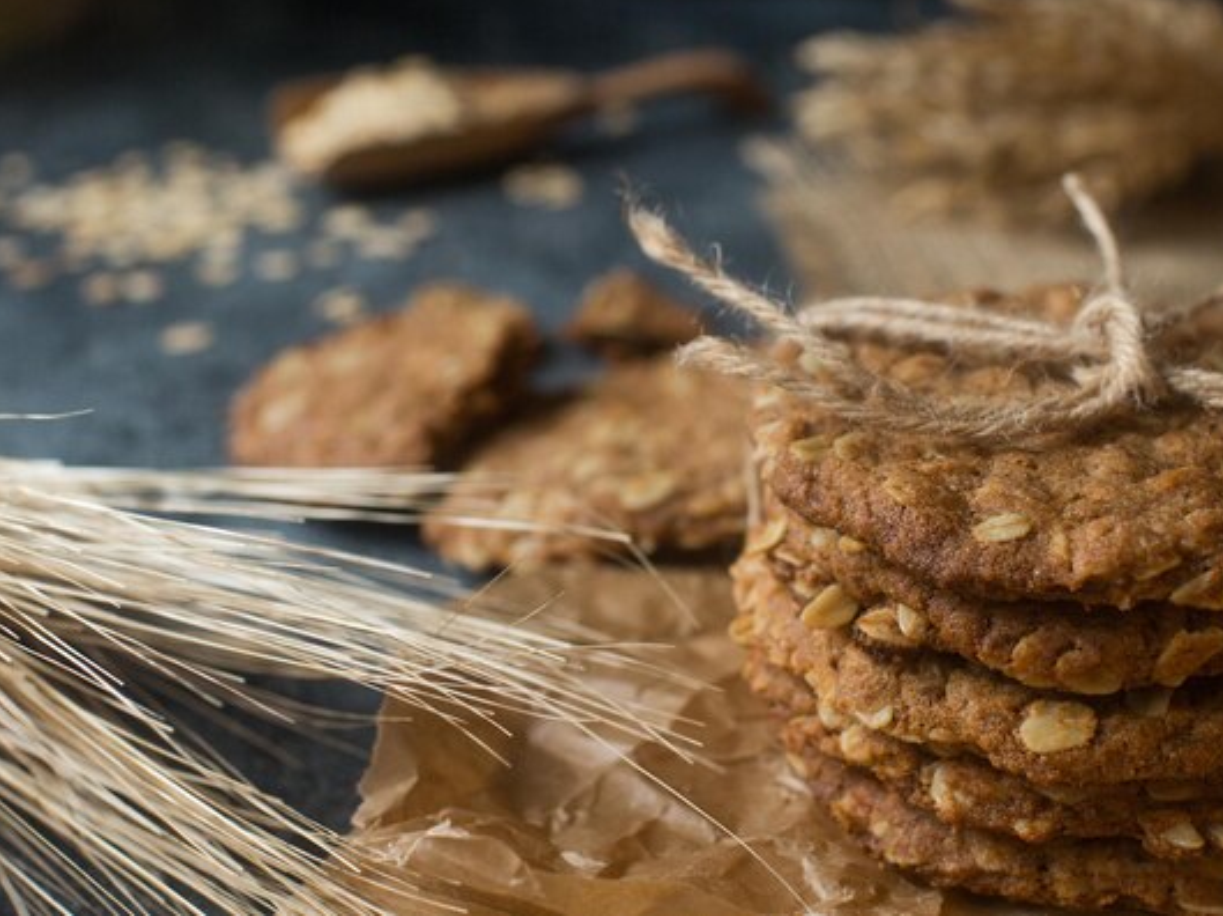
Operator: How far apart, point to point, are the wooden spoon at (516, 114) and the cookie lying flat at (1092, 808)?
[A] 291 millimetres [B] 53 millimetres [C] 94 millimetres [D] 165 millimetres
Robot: A
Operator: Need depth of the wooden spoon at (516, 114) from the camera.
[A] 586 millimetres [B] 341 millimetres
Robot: A
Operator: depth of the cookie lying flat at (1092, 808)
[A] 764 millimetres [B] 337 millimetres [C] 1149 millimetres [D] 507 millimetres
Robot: B
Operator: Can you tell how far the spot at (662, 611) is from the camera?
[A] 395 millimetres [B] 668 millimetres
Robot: A
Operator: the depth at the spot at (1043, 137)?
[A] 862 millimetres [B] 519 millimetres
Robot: B
